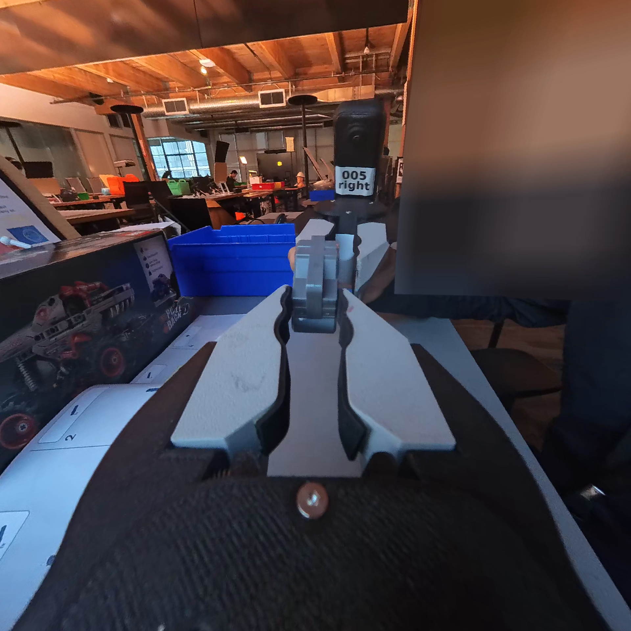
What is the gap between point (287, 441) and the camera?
0.218m

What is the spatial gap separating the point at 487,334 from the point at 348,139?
1.793 meters

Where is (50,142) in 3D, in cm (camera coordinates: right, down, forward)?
(-499.5, -325.9, 499.5)

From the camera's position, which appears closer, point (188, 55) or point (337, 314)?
point (337, 314)

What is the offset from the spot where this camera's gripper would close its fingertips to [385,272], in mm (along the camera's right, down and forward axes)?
(64, -24, 88)

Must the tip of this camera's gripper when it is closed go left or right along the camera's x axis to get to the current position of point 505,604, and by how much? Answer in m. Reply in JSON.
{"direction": "right", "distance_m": 0.028}

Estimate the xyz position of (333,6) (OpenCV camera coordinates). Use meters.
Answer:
(0.197, -3.404, 2.915)

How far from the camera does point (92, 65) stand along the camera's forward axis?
4602 mm

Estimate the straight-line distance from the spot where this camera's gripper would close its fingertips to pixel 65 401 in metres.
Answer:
0.229

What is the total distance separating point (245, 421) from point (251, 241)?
628mm

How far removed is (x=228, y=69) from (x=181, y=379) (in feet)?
22.569

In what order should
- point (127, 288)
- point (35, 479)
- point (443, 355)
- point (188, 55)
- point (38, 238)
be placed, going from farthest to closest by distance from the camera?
point (188, 55), point (38, 238), point (443, 355), point (127, 288), point (35, 479)

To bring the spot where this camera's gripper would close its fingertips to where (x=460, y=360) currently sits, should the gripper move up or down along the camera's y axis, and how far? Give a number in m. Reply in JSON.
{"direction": "down", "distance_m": 0.067}

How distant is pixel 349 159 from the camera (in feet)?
0.828

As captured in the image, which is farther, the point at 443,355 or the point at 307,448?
the point at 443,355

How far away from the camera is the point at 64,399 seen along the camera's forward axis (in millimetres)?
215

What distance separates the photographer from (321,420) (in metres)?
0.235

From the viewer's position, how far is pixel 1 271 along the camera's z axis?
0.627ft

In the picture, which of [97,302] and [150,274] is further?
[150,274]

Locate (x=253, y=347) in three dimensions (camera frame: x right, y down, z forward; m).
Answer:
(-0.022, 0.011, 0.092)

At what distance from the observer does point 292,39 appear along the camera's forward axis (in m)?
4.488

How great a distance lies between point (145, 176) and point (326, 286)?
6186 mm

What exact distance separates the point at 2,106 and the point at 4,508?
755.0cm

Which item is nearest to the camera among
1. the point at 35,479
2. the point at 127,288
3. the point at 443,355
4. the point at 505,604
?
the point at 505,604

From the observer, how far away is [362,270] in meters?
0.177

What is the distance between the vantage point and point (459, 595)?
4.0 cm

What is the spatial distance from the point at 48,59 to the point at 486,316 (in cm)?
596.5
